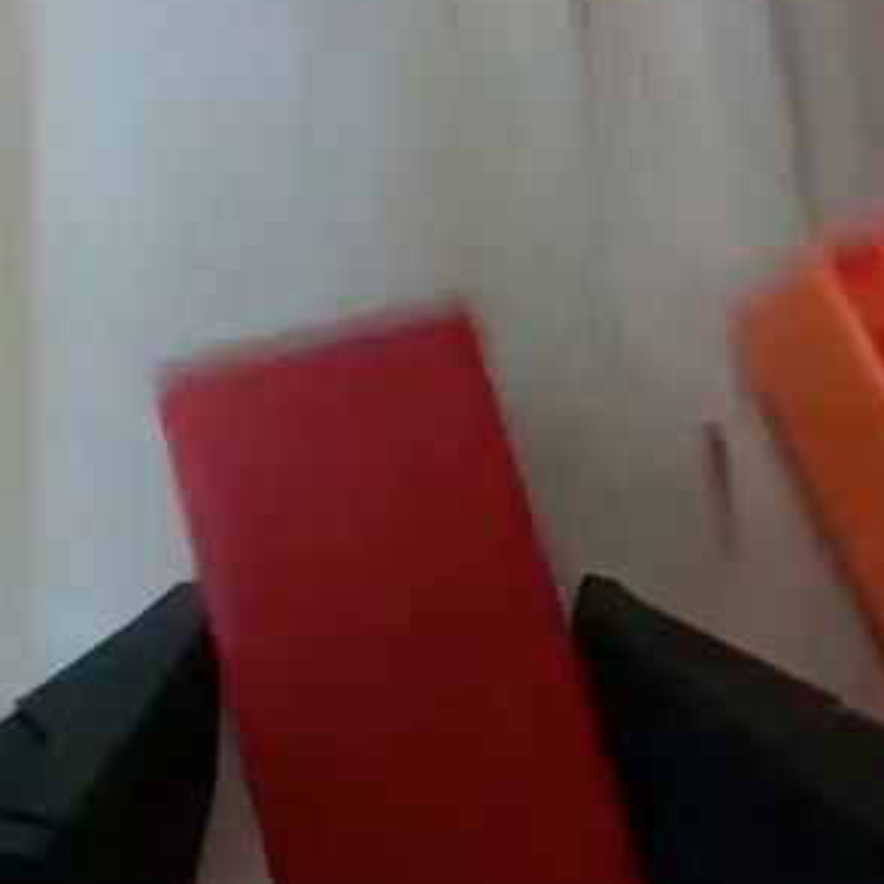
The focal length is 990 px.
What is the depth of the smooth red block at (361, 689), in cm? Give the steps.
Physical span ≈ 2.9 cm
Endpoints: (235, 722), (567, 636)
Apparent span = √((567 − 235)² + (722 − 636)²) = 343 px
Distance from the camera = focal length × physical span ÷ apparent span = 990 × 2.9 ÷ 343 = 8.4 cm
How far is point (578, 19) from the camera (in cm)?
12.9
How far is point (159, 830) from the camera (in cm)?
7.8
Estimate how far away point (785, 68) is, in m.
0.128
